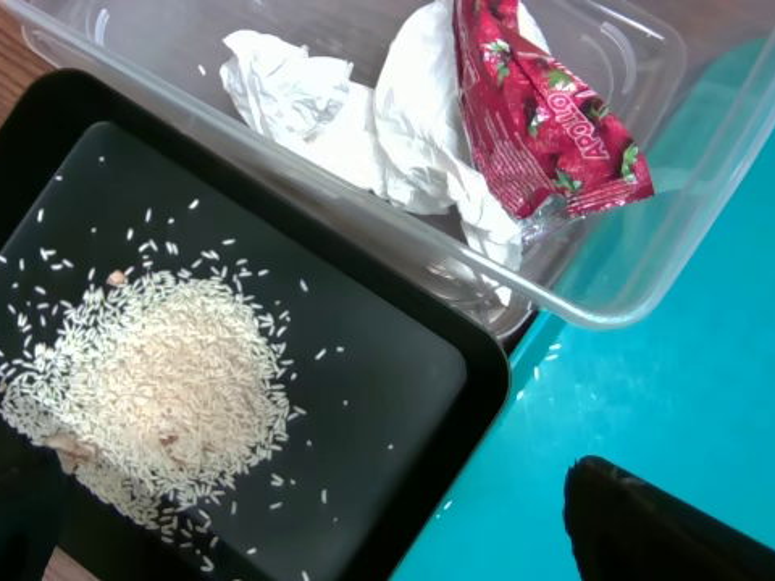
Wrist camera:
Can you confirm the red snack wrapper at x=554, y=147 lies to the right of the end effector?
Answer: Yes.
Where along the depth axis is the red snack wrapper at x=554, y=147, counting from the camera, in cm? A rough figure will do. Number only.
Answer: 21
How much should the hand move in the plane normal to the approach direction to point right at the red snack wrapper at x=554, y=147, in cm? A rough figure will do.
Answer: 10 to the right / 3 up
